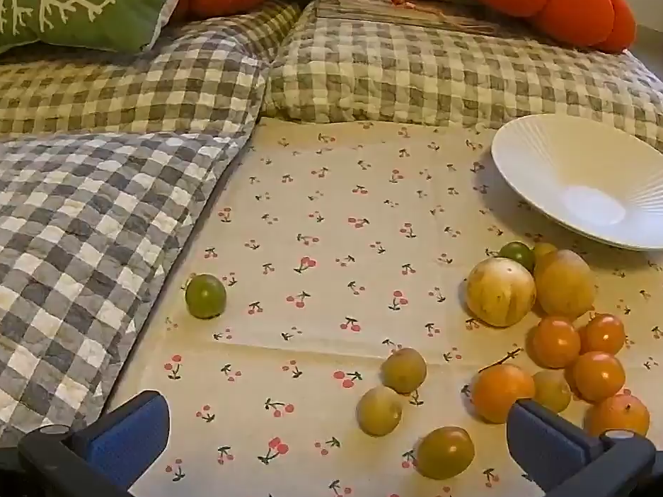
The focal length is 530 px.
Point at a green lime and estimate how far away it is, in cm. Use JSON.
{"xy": [206, 296], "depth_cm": 35.2}
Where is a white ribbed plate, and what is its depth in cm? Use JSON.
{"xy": [584, 172], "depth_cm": 48.8}
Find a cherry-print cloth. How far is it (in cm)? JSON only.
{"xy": [344, 239], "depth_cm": 42.3}
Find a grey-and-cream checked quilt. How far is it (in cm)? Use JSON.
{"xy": [336, 70], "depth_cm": 53.1}
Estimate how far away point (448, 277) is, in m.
0.395
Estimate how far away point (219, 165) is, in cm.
43.1
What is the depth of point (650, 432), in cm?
29.6
